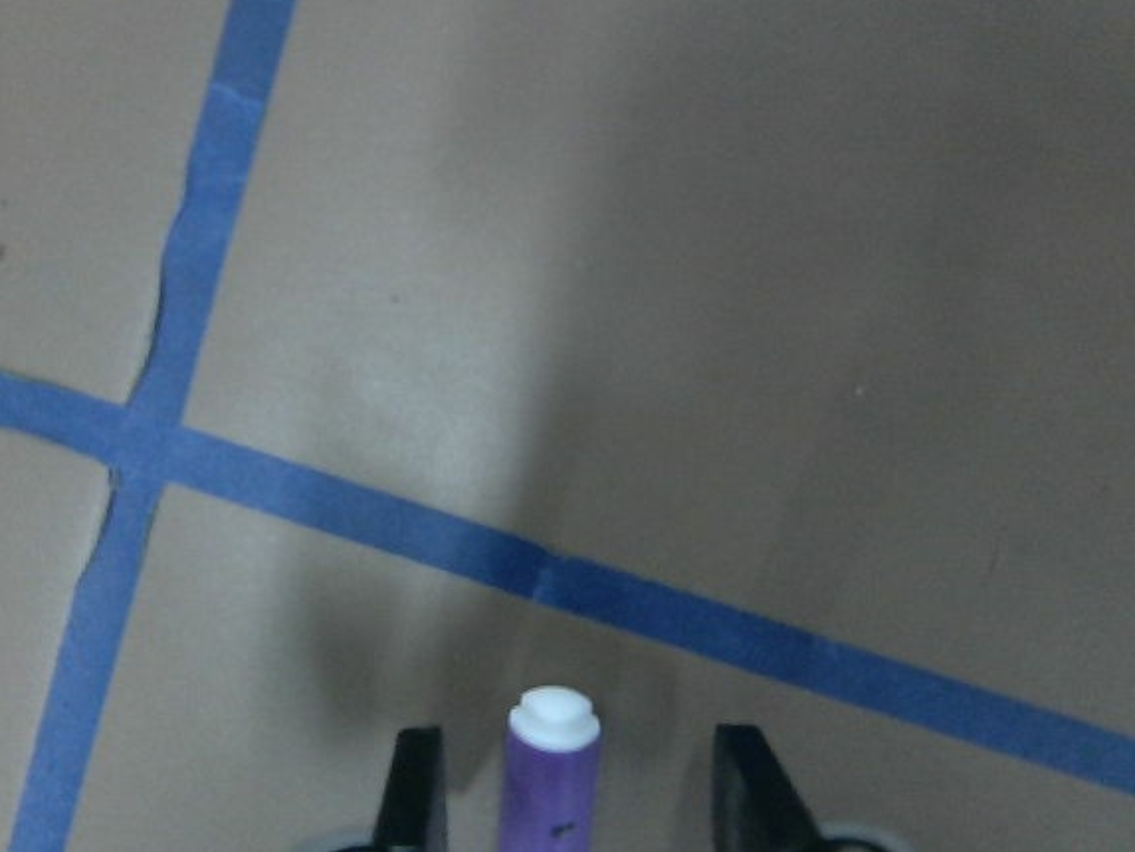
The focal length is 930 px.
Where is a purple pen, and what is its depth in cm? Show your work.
Pixel: (555, 734)
Edges: (501, 801), (590, 808)
Apparent size = √((590 − 501)² + (808 − 801)²) = 89 px
Real size ≈ 1.6 cm
Distance = focal length × real size / apparent size = 930 × 1.6 / 89 = 16.7 cm
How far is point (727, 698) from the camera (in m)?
0.171
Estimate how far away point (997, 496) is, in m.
0.162
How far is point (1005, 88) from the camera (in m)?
0.147
